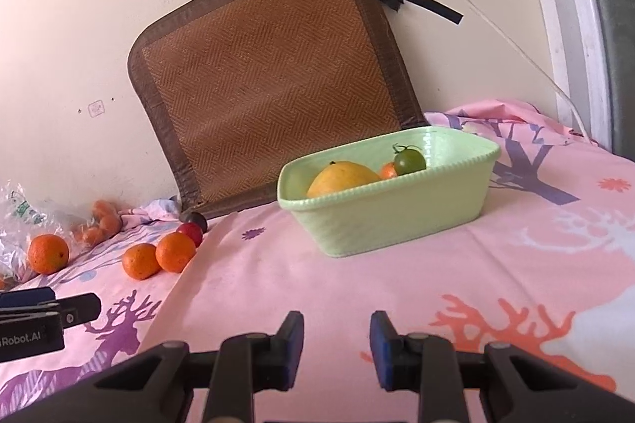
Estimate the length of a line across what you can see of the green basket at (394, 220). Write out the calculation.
Real size ≈ 14.8 cm
Edges: (292, 215), (496, 161)
Size in the image = √((496 − 292)² + (215 − 161)²) = 211 px
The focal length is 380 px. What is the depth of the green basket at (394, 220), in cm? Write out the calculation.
Depth = focal length × real size ÷ size in the image = 380 × 14.8 ÷ 211 = 26.7 cm
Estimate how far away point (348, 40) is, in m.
0.466
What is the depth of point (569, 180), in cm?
29.0
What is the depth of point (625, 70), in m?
0.343
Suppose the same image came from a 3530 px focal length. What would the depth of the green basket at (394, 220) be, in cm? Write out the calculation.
Depth = focal length × real size ÷ size in the image = 3530 × 14.8 ÷ 211 = 247.6 cm
